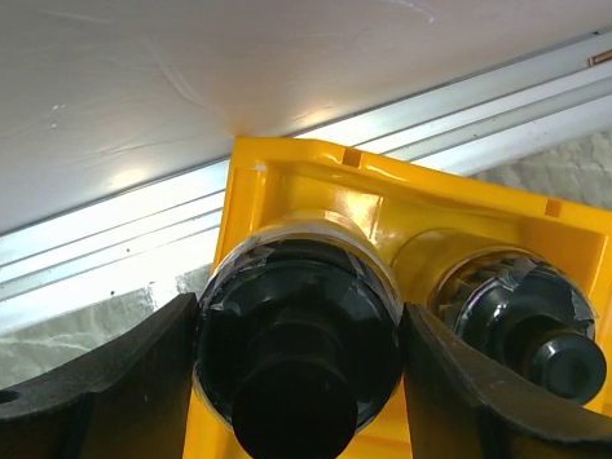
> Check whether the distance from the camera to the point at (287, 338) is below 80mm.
No
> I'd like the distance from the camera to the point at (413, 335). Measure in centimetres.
It's about 12cm away.
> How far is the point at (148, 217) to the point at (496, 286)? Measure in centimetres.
That's roughly 21cm.
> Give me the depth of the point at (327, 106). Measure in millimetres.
I'd say 252mm.
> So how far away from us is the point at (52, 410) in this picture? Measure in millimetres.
The camera is 69mm from the point at (52, 410).
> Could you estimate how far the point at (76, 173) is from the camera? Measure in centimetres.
21cm.
